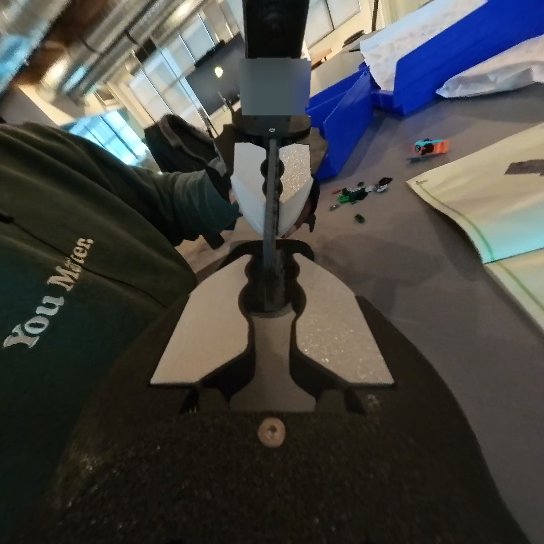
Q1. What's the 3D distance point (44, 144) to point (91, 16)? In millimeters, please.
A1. About 5718 mm, straight-line.

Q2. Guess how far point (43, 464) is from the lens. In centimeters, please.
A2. Approximately 14.5 cm.

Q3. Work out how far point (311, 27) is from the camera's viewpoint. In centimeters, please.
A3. Somewhere near 465.6 cm.

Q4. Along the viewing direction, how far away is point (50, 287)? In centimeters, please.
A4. It's 18.5 cm away.

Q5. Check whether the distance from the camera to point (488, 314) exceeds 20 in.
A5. No

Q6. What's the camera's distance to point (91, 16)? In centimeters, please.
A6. Maybe 359.4 cm.

